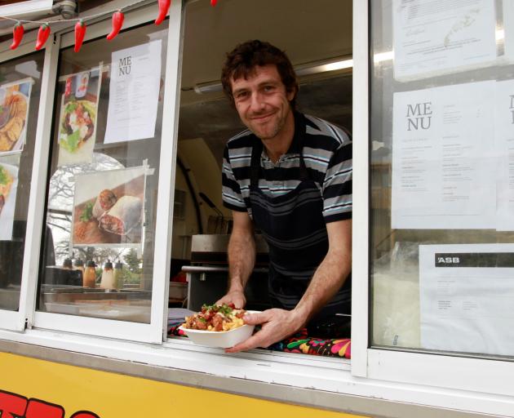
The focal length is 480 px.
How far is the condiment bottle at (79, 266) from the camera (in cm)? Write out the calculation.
Opposite edges: (79, 257), (81, 273)
True size ≈ 7.8 cm
Size in pixels = √((81 − 79)² + (273 − 257)²) = 16 px
Distance from the camera = focal length × true size / size in pixels = 480 × 7.8 / 16 = 234.0 cm
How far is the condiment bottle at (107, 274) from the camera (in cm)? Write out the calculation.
Opposite edges: (109, 259), (106, 290)
True size ≈ 14.2 cm
Size in pixels = √((109 − 106)² + (290 − 259)²) = 31 px
Distance from the camera = focal length × true size / size in pixels = 480 × 14.2 / 31 = 219.9 cm
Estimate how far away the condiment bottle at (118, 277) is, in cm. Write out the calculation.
Opposite edges: (119, 260), (117, 290)
True size ≈ 13.4 cm
Size in pixels = √((119 − 117)² + (290 − 260)²) = 30 px
Distance from the camera = focal length × true size / size in pixels = 480 × 13.4 / 30 = 214.4 cm
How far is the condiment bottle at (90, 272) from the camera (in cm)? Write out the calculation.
Opposite edges: (90, 260), (89, 287)
True size ≈ 13.4 cm
Size in pixels = √((90 − 89)² + (287 − 260)²) = 27 px
Distance from the camera = focal length × true size / size in pixels = 480 × 13.4 / 27 = 238.2 cm
